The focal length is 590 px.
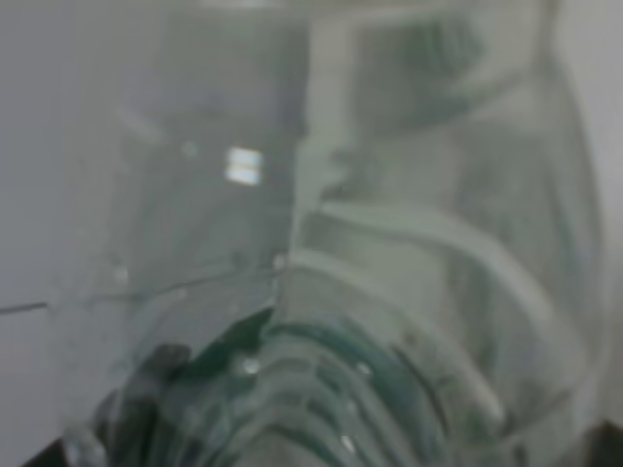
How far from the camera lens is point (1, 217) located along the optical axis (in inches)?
12.62
